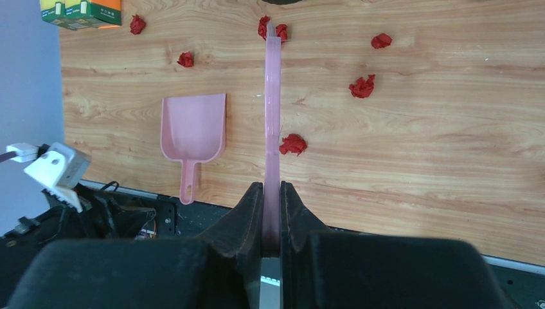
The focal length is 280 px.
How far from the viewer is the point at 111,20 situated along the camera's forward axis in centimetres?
55.2

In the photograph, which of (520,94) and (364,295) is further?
(520,94)

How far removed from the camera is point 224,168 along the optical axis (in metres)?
0.523

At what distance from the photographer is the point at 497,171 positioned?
37.1 centimetres

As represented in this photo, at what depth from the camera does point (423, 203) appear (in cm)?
40.8

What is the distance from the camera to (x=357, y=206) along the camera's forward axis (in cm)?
44.3

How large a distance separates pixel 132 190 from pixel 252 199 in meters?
0.593

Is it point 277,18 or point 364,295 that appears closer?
point 364,295

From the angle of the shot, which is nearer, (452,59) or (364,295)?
(364,295)

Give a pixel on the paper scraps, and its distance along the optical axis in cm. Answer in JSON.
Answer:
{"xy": [293, 143], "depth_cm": 44.8}

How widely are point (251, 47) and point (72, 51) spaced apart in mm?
458

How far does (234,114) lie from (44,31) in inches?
21.51

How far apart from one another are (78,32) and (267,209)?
2.405 feet

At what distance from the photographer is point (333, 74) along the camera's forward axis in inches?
17.07

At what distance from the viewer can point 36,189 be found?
2.265 ft

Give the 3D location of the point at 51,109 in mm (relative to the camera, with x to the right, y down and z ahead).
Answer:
(-549, -110, 687)

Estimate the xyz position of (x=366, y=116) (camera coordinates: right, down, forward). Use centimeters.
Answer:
(14.8, -5.5, 42.3)

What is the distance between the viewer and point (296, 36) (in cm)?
44.7
